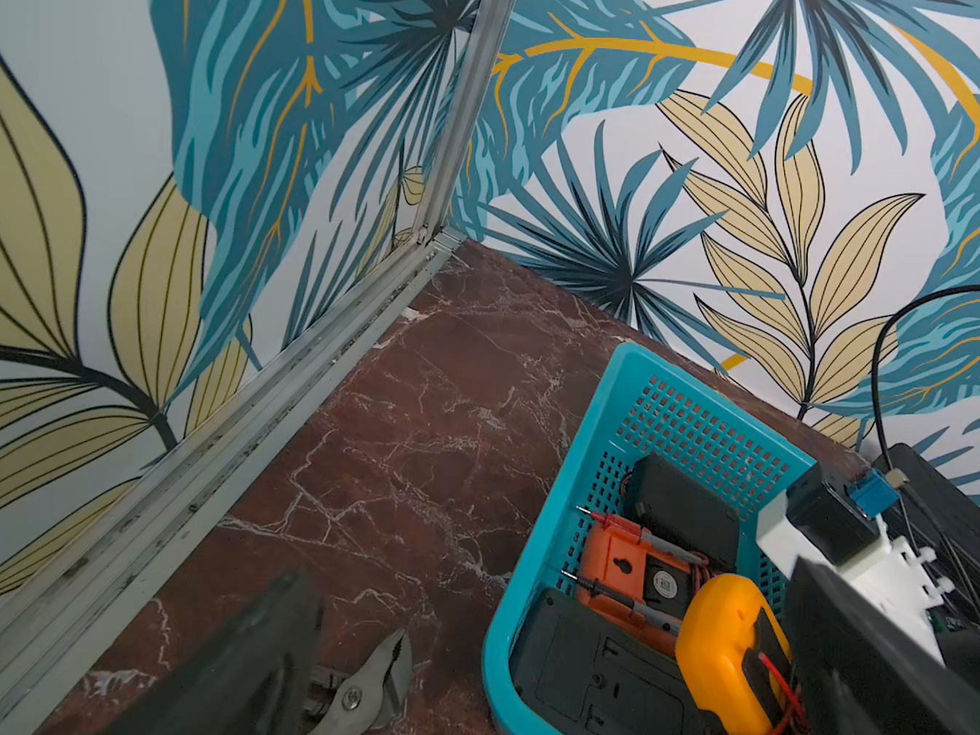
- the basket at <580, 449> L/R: Right
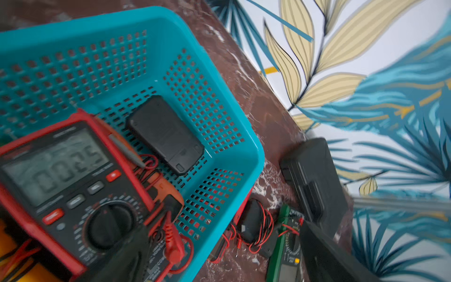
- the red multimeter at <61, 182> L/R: Left
